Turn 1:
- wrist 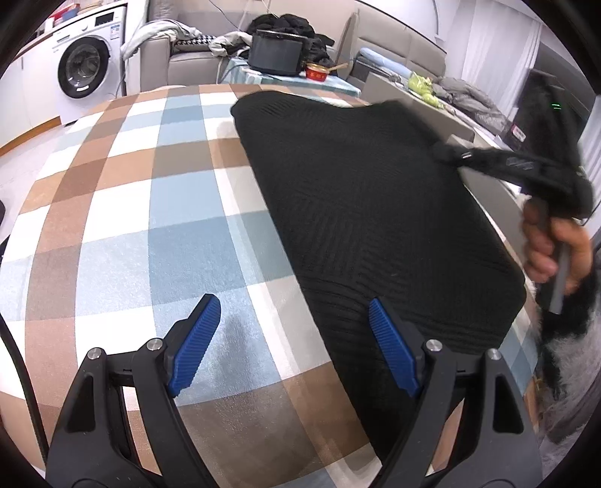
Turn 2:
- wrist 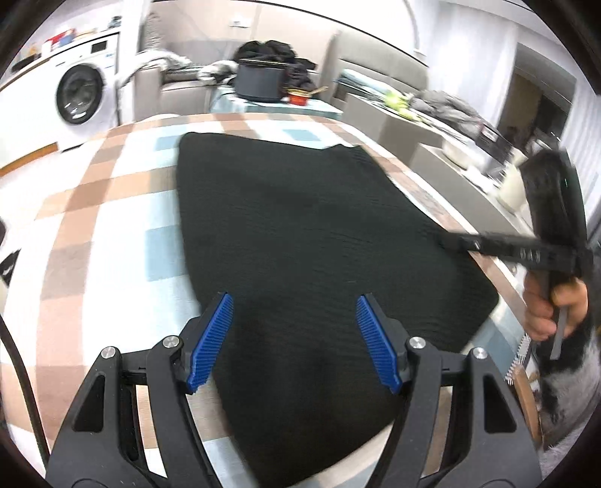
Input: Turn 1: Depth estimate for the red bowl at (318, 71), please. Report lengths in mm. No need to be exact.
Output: Its depth is about 991 mm.
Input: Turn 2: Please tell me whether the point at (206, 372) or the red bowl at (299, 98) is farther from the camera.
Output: The red bowl at (299, 98).
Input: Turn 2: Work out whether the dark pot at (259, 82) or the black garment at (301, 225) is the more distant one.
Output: The dark pot is farther.
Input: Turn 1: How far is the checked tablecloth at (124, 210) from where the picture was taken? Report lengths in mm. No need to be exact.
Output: The camera is 187 mm from the checked tablecloth at (124, 210).
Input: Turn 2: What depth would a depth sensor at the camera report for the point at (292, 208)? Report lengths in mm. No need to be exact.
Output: It's roughly 283 mm from the lens.
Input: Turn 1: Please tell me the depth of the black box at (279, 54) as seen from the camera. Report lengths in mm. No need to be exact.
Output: Somewhere near 862 mm.
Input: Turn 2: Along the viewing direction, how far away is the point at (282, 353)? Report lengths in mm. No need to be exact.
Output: It's roughly 162 mm from the lens.
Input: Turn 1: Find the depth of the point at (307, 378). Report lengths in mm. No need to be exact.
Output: Its depth is about 141 mm.
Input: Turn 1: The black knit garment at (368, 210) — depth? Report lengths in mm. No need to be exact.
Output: It's 208 mm away.
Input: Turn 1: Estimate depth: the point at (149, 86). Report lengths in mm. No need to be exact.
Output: Depth: 1211 mm.
